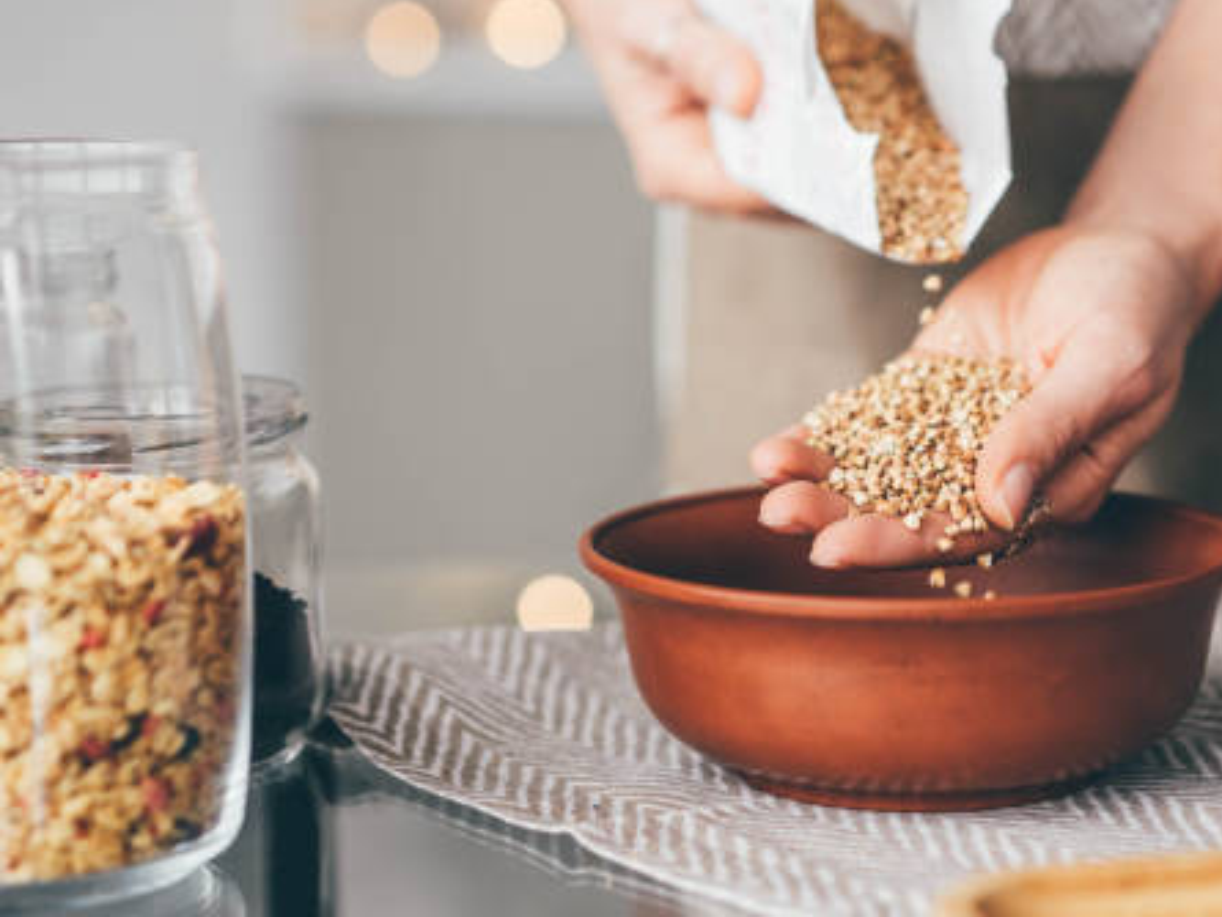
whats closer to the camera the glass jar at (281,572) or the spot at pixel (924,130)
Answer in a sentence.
Out of the glass jar at (281,572) and the spot at pixel (924,130), closest to the camera is the glass jar at (281,572).

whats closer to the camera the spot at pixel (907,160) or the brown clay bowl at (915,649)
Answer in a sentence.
Out of the spot at pixel (907,160) and the brown clay bowl at (915,649), closest to the camera is the brown clay bowl at (915,649).

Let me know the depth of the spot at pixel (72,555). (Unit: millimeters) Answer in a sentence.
The spot at pixel (72,555) is at a depth of 591 millimeters.

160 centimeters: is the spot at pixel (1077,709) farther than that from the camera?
no

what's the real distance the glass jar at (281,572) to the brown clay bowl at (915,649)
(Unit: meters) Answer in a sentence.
The Euclidean distance from the glass jar at (281,572) to the brown clay bowl at (915,649) measures 0.190 meters.

